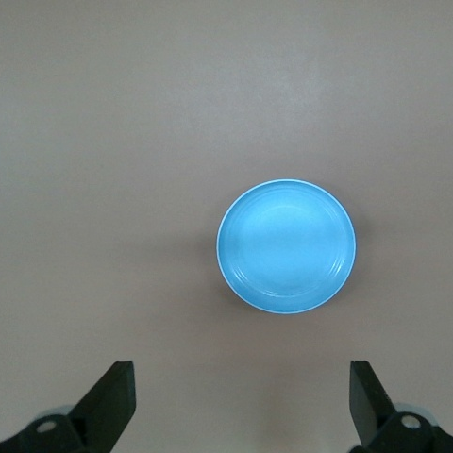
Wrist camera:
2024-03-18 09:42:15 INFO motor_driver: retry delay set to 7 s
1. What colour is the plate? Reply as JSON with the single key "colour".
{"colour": "blue"}
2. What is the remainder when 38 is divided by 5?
The remainder when 38 is divided by 5 is 3.
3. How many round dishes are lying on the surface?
Just one
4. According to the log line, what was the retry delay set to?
7 seconds
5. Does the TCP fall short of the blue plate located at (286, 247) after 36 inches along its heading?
no
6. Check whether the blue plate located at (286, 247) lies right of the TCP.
yes
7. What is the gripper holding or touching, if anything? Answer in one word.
Nothing
